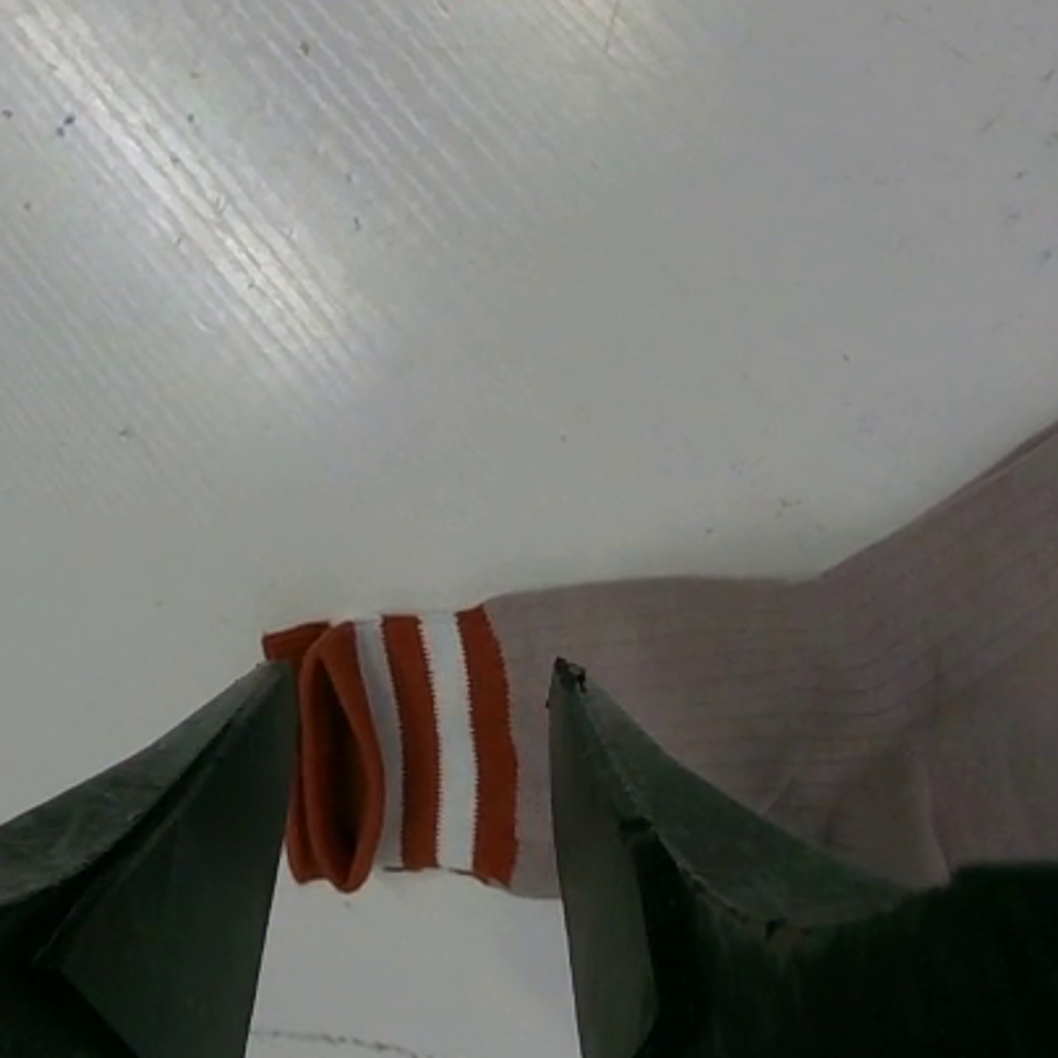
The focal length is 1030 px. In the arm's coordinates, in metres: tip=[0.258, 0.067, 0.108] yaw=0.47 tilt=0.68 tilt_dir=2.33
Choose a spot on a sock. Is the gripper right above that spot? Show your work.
Sock: at (993, 685)
Spot straight below the gripper: (533, 550)
Offset right in the picture: about 0.101 m
Offset up in the picture: about -0.023 m
Picture right, in the arm's axes = (cos(yaw), sin(yaw)) = (cos(0.47), sin(0.47)) = (0.892, 0.453)
Picture up, in the arm's axes = (-sin(yaw), cos(yaw)) = (-0.453, 0.892)
Move = offset right * picture right + offset up * picture up = 0.101 * (0.892, 0.453) + (-0.023) * (-0.453, 0.892) = (0.101, 0.025) m
New position = tip + move = (0.258, 0.067) + (0.101, 0.025) = (0.359, 0.092) m
Distance to move = sqrt(0.101^2 + 0.025^2) = 0.104 m
Lined up (within 0.02 m)? 0.104 >= 0.02, so no
